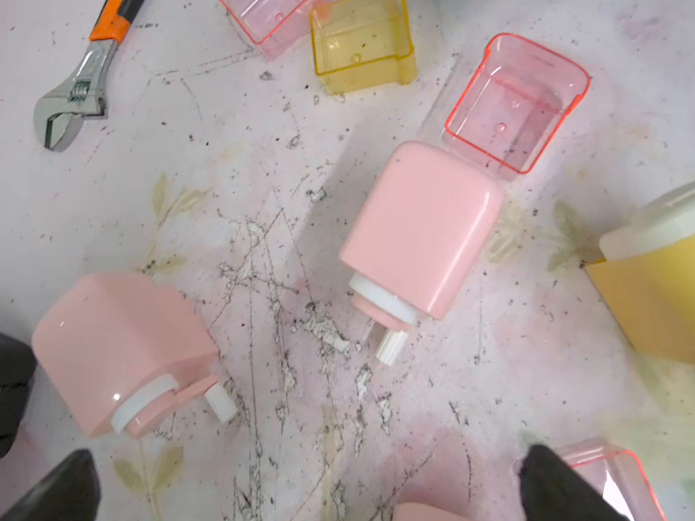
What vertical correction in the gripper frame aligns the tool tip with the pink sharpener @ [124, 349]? 0.063 m down
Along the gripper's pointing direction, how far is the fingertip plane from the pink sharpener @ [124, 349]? roughly 0.106 m
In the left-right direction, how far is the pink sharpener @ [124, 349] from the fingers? 0.090 m left
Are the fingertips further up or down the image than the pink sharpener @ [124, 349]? down
